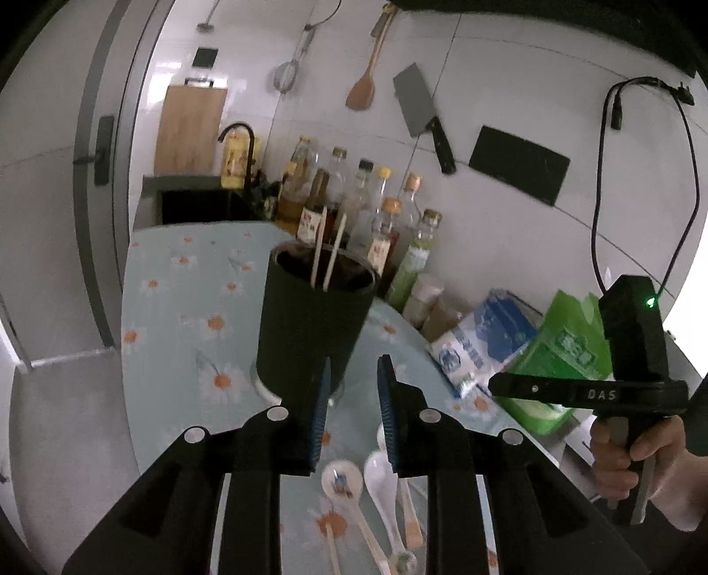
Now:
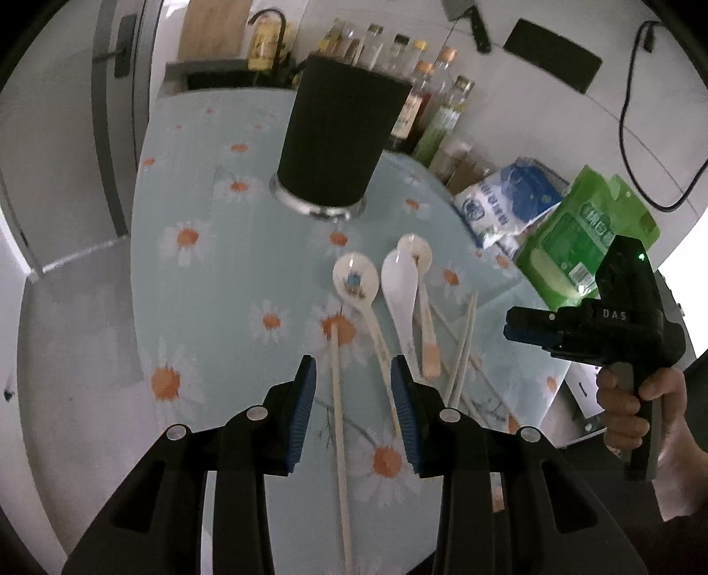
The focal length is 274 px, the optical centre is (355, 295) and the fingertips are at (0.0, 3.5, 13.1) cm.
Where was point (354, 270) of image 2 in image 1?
[340, 474]
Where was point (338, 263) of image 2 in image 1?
[325, 474]
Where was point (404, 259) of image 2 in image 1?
[382, 463]
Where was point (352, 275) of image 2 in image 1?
[338, 478]
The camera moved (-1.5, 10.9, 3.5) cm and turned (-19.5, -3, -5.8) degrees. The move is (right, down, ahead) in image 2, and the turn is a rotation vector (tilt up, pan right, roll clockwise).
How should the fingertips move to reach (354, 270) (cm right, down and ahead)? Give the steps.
In image 1: (340, 474)
Lens distortion: too large to triangulate
Estimated depth ≈ 23.9 cm
Right of the camera = (x − centre x) × depth / focal length = (354 − 355) × 23.9 / 274 = -0.1 cm
Down from the camera = (y − centre y) × depth / focal length = (270 − 295) × 23.9 / 274 = -2.2 cm
From the fingertips = (right, down, depth) − fingertips = (-0.1, -2.2, 23.9) − (0.0, 3.5, 13.1) = (-0.1, -5.7, 10.8) cm
If I closed now, would that point be between the fingertips? no
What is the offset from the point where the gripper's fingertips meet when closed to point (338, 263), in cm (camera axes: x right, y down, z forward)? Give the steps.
In image 1: (325, 474)
Lens distortion: too large to triangulate
Estimated depth ≈ 22.8 cm
Right of the camera = (x − centre x) × depth / focal length = (338 − 355) × 22.8 / 274 = -1.4 cm
Down from the camera = (y − centre y) × depth / focal length = (263 − 295) × 22.8 / 274 = -2.7 cm
From the fingertips = (right, down, depth) − fingertips = (-1.4, -2.7, 22.8) − (0.0, 3.5, 13.1) = (-1.4, -6.2, 9.7) cm
If I closed now, would that point be between the fingertips? no
